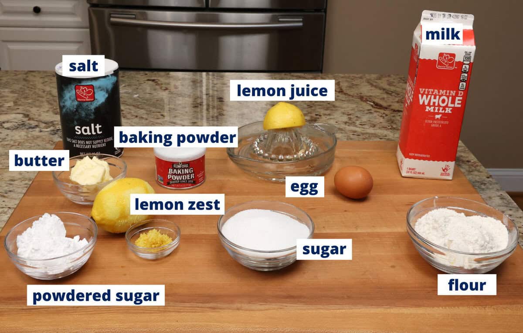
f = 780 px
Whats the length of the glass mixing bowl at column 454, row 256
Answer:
Approximately 5.2 inches.
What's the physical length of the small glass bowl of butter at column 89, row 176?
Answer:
I'd put the small glass bowl of butter at column 89, row 176 at 3.9 inches.
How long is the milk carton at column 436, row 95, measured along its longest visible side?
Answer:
My estimate is 9.2 inches.
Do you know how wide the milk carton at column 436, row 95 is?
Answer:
Something like 3.3 inches.
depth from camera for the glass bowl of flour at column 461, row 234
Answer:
Looks like 37.1 inches.
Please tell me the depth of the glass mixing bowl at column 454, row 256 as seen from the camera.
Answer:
Maybe 36.4 inches.
